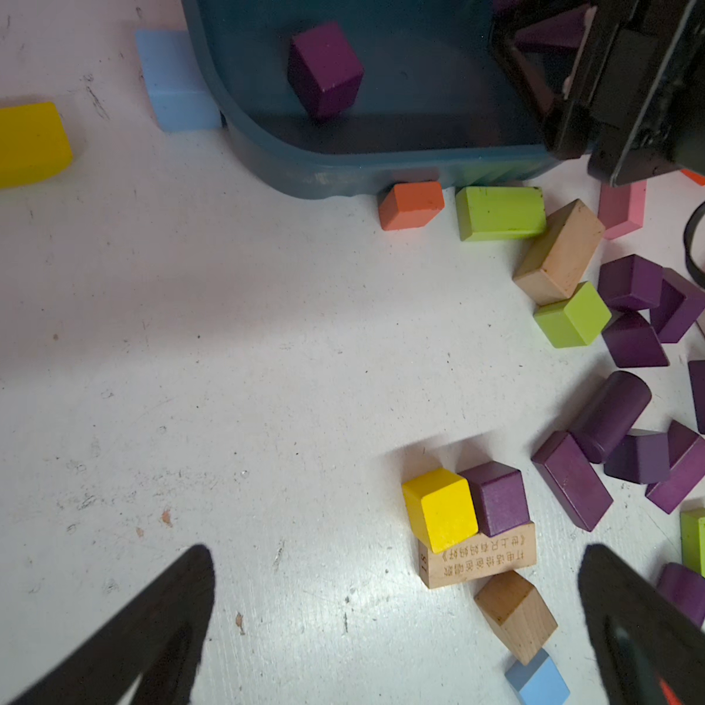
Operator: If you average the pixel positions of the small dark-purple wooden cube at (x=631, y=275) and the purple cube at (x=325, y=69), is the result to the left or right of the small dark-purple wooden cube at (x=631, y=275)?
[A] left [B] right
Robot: [A] left
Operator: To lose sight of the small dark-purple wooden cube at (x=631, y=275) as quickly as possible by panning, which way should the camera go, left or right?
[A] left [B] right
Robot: [A] left
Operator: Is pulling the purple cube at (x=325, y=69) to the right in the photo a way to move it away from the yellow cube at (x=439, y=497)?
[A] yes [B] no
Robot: [B] no
